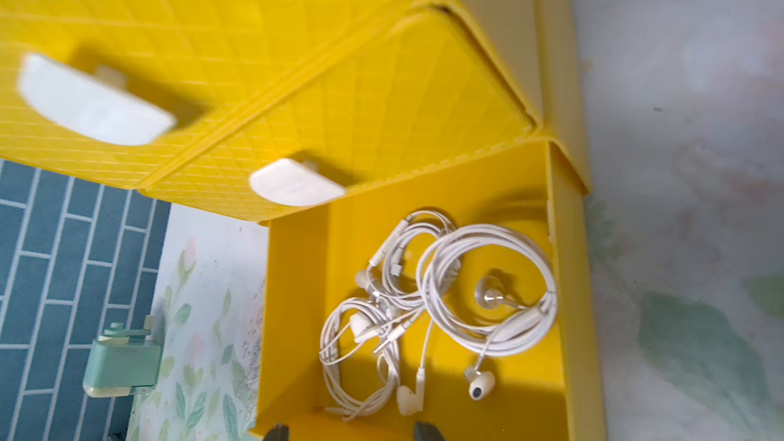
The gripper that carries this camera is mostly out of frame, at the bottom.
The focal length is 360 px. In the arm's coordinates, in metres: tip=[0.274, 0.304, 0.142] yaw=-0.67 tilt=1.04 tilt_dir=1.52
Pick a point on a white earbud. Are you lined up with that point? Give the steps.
White earbud: pixel (481, 379)
Spot straight below the gripper: (525, 403)
Error right in the picture ≈ -0.018 m
Error up in the picture ≈ 0.010 m
Picture right, in the arm's axes = (cos(yaw), sin(yaw)) = (cos(-0.67), sin(-0.67)) = (0.784, -0.621)
Picture up, in the arm's axes = (-sin(yaw), cos(yaw)) = (0.621, 0.784)
Move = error right * picture right + error up * picture up = -0.018 * (0.784, -0.621) + 0.010 * (0.621, 0.784) = (-0.008, 0.019) m
Target = tip + move = (0.274, 0.304) + (-0.008, 0.019) = (0.266, 0.323) m
Length of the move = sqrt((-0.008)^2 + 0.019^2) = 0.021 m
Lined up (within 0.02 m)? 0.021 >= 0.02, so no
